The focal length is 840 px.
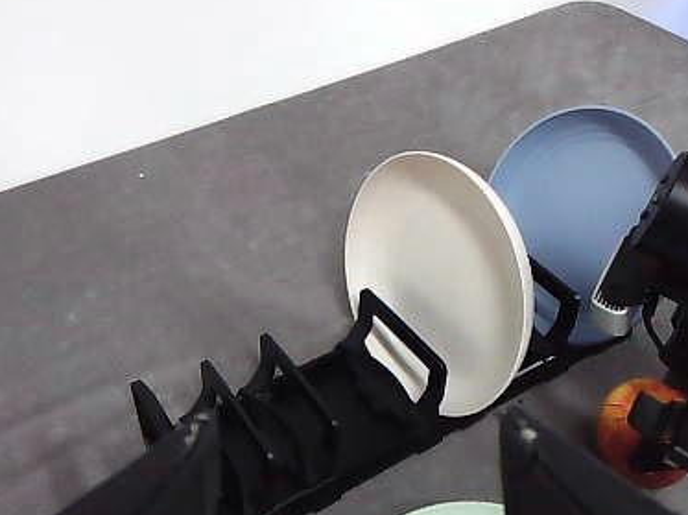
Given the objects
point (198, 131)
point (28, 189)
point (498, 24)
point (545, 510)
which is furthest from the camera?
point (498, 24)

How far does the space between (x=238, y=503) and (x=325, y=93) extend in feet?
1.978

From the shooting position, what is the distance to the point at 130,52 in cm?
89.8

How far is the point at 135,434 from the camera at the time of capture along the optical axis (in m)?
0.654

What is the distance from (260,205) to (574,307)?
14.04 inches

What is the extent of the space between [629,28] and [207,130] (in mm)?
599

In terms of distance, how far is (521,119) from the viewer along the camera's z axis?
985 mm

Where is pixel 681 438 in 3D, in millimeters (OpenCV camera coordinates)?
(203, 109, 500)

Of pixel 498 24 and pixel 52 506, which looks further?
pixel 498 24

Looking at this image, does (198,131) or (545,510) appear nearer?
(545,510)

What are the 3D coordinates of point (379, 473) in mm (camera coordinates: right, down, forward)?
(26, 161, 623)

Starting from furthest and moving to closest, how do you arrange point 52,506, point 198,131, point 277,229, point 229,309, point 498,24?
point 498,24 > point 198,131 > point 277,229 > point 229,309 > point 52,506

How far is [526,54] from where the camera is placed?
3.612ft

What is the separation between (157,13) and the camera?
0.891 m

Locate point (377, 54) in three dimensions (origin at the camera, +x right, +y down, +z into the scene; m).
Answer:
(0.043, -0.261, 1.079)

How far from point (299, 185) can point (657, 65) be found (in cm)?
51.0

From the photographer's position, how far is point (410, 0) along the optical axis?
1062 millimetres

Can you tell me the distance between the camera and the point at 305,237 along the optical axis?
0.832 m

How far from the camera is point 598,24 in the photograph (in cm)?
116.1

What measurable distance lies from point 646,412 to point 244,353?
337mm

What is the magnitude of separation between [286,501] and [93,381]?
0.214 metres

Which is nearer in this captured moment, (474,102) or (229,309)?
(229,309)

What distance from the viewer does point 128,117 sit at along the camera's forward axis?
0.939 m
